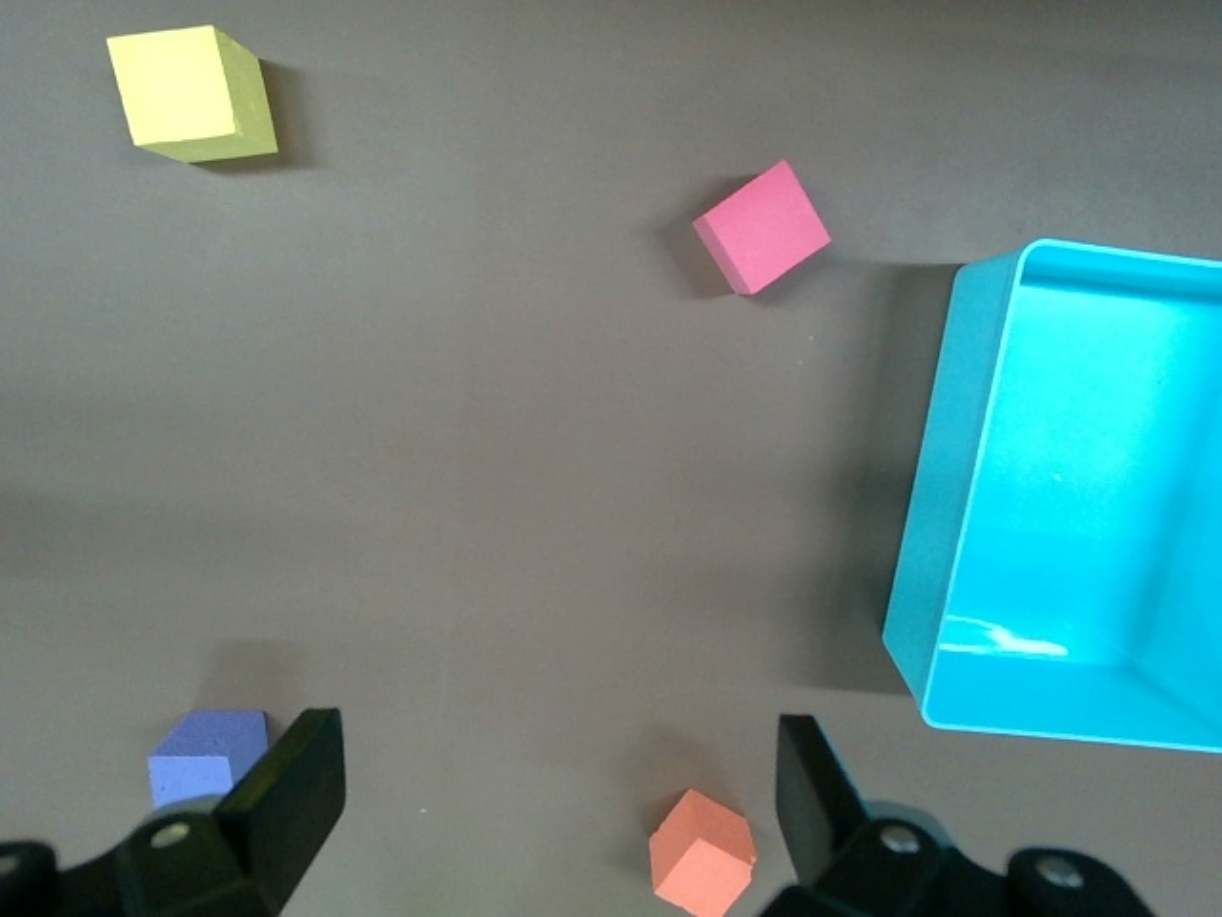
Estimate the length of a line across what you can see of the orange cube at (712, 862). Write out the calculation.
True size ≈ 8.7 cm
Opposite edges: (656, 831), (750, 883)
Size in pixels = sqrt((750 - 656)^2 + (883 - 831)^2) = 107 px
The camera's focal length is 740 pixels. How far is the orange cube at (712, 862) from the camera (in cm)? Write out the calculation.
Distance from the camera = focal length * true size / size in pixels = 740 * 8.7 / 107 = 60.2 cm
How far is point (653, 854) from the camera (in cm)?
60.5
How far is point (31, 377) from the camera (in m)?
0.532
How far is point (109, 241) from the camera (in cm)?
51.2
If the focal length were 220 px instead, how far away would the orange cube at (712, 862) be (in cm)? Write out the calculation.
Distance from the camera = focal length * true size / size in pixels = 220 * 8.7 / 107 = 17.9 cm
